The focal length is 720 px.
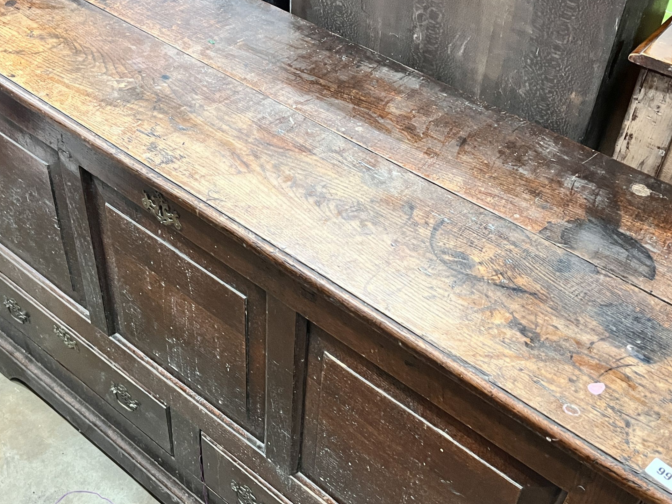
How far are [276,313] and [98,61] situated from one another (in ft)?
1.77

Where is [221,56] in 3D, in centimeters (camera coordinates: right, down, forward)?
(-19, -33, 123)

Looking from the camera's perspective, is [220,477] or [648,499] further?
[220,477]

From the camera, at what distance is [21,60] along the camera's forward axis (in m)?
1.20

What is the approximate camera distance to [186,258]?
1.14 metres

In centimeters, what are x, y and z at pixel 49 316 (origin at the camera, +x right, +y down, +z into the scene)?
(-63, 14, 159)

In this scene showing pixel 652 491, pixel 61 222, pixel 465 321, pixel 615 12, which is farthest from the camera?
pixel 61 222

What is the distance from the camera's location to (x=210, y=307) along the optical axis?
116 cm

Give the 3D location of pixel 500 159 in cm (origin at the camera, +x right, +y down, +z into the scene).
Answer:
(24, -14, 107)

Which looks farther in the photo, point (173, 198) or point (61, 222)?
point (61, 222)

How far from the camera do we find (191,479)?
155cm

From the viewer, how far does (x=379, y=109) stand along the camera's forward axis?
1150 millimetres

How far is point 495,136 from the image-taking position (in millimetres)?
1116

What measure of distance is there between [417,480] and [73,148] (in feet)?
2.42

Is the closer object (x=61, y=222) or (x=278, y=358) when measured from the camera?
(x=278, y=358)

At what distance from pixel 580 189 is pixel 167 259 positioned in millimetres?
646

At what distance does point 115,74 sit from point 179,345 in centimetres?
48

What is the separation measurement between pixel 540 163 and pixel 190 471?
0.97m

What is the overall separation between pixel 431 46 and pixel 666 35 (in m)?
0.38

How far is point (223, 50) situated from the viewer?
49.1 inches

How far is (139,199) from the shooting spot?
111cm

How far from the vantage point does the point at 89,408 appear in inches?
67.7

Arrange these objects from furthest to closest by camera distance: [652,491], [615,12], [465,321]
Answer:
[615,12]
[465,321]
[652,491]
